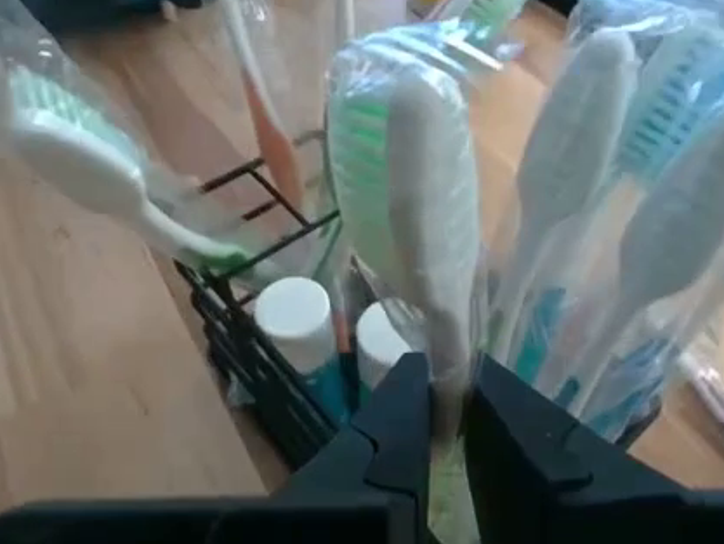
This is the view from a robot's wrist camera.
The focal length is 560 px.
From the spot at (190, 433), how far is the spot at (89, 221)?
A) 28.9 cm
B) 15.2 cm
B
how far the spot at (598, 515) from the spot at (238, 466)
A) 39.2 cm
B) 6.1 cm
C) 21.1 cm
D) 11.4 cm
C
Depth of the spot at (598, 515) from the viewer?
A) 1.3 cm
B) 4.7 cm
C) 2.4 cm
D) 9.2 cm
B
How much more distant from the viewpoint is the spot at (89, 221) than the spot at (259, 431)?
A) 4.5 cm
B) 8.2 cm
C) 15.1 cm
B
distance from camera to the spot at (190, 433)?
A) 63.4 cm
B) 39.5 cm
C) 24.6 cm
C
